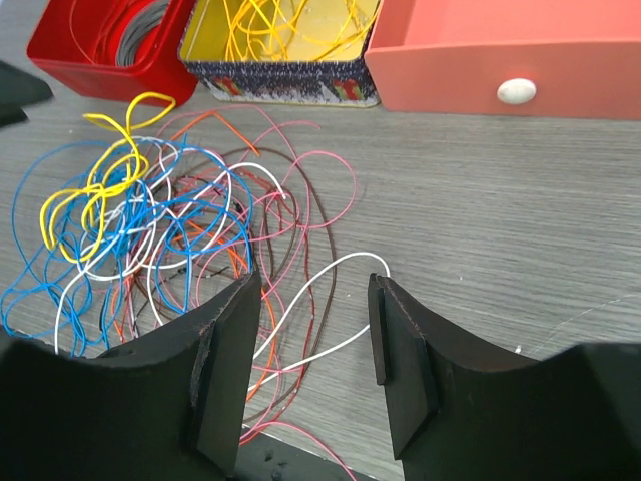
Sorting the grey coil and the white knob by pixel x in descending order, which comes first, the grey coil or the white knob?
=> the white knob
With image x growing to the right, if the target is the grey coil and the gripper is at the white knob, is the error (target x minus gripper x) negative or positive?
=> negative
